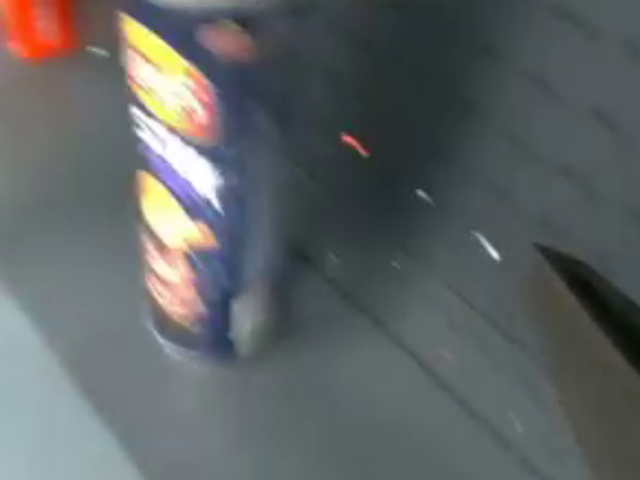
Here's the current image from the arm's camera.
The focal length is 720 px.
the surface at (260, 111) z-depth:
264 millimetres
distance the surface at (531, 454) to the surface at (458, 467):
33 millimetres
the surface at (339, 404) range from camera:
367 millimetres
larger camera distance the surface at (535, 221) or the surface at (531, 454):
the surface at (531, 454)
